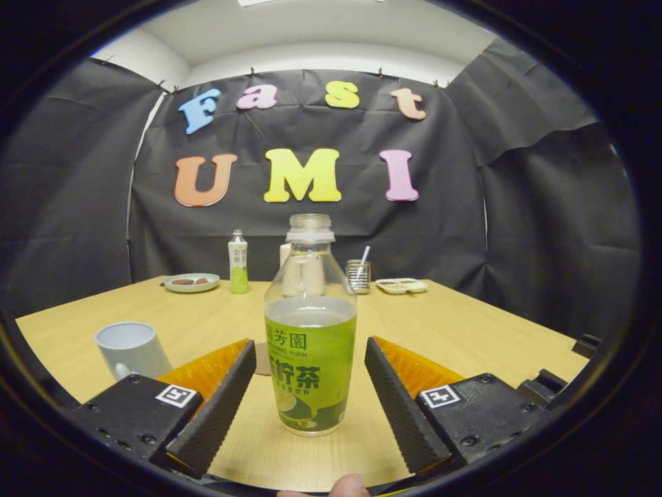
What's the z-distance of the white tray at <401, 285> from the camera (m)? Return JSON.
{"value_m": 0.673}
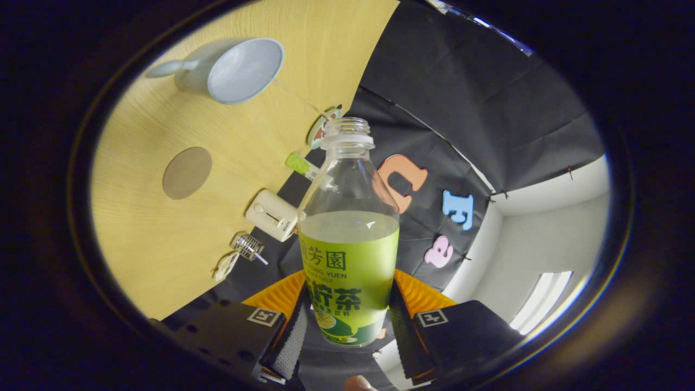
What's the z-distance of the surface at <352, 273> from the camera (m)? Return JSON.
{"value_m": 0.083}
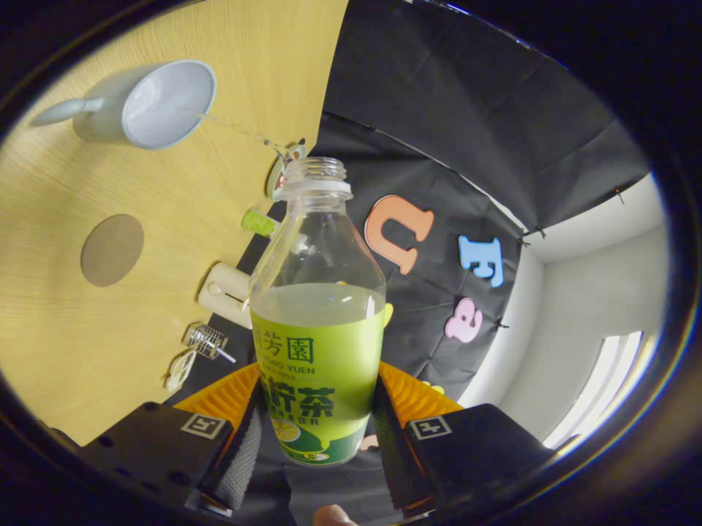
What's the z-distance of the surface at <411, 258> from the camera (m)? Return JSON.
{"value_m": 0.999}
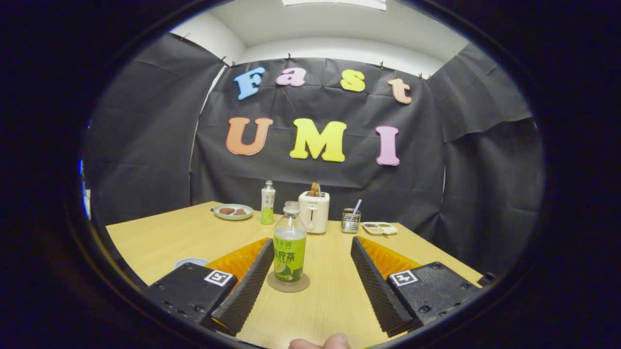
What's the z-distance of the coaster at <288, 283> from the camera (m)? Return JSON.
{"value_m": 0.259}
